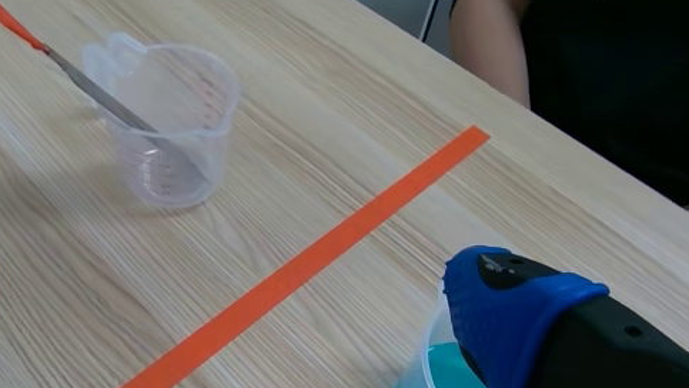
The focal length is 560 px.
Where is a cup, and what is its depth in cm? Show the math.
Position in the image: (180, 89)
Edges: (136, 194), (166, 45)
Size in pixels = √((166 - 136)² + (194 - 45)²) = 152 px
True size ≈ 10.6 cm
Distance from the camera = focal length × true size / size in pixels = 560 × 10.6 / 152 = 39.1 cm
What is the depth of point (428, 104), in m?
0.513
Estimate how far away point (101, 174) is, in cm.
42.7
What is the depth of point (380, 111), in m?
0.501
